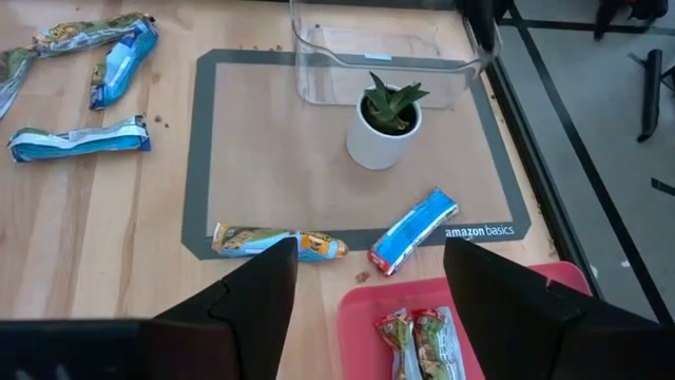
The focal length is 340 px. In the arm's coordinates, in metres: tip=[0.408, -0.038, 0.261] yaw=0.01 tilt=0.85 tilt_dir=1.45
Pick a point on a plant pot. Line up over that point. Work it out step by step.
Plant pot: pixel (375, 148)
Spot straight below the gripper: (310, 333)
Gap right in the picture ~ 0.062 m
Gap up in the picture ~ 0.191 m
Picture right, in the arm's axes = (cos(yaw), sin(yaw)) = (cos(0.01), sin(0.01)) = (1.000, 0.010)
Picture up, in the arm's axes = (-sin(yaw), cos(yaw)) = (-0.010, 1.000)
Move = gap right * picture right + gap up * picture up = 0.062 * (1.000, 0.010) + 0.191 * (-0.010, 1.000) = (0.060, 0.192) m
New position = tip + move = (0.408, -0.038) + (0.060, 0.192) = (0.468, 0.154) m
Length of the move = sqrt(0.060**2 + 0.192**2) = 0.201 m
Already lined up (within 0.02 m)? 0.201 >= 0.02, so no
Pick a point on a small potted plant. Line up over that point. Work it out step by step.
Small potted plant: pixel (385, 127)
Spot straight below the gripper: (310, 333)
Gap right in the picture ~ 0.069 m
Gap up in the picture ~ 0.207 m
Picture right, in the arm's axes = (cos(yaw), sin(yaw)) = (cos(0.01), sin(0.01)) = (1.000, 0.010)
Picture up, in the arm's axes = (-sin(yaw), cos(yaw)) = (-0.010, 1.000)
Move = gap right * picture right + gap up * picture up = 0.069 * (1.000, 0.010) + 0.207 * (-0.010, 1.000) = (0.067, 0.208) m
New position = tip + move = (0.408, -0.038) + (0.067, 0.208) = (0.475, 0.170) m
Length of the move = sqrt(0.067**2 + 0.208**2) = 0.219 m
Already lined up (within 0.02 m)? 0.219 >= 0.02, so no
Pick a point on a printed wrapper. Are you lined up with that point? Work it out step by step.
Printed wrapper: pixel (239, 242)
Spot straight below the gripper: (310, 333)
Gap right in the picture ~ -0.076 m
Gap up in the picture ~ 0.080 m
Picture right, in the arm's axes = (cos(yaw), sin(yaw)) = (cos(0.01), sin(0.01)) = (1.000, 0.010)
Picture up, in the arm's axes = (-sin(yaw), cos(yaw)) = (-0.010, 1.000)
Move = gap right * picture right + gap up * picture up = -0.076 * (1.000, 0.010) + 0.080 * (-0.010, 1.000) = (-0.077, 0.079) m
New position = tip + move = (0.408, -0.038) + (-0.077, 0.079) = (0.331, 0.041) m
Length of the move = sqrt((-0.077)**2 + 0.079**2) = 0.110 m
Lined up (within 0.02 m)? 0.110 >= 0.02, so no
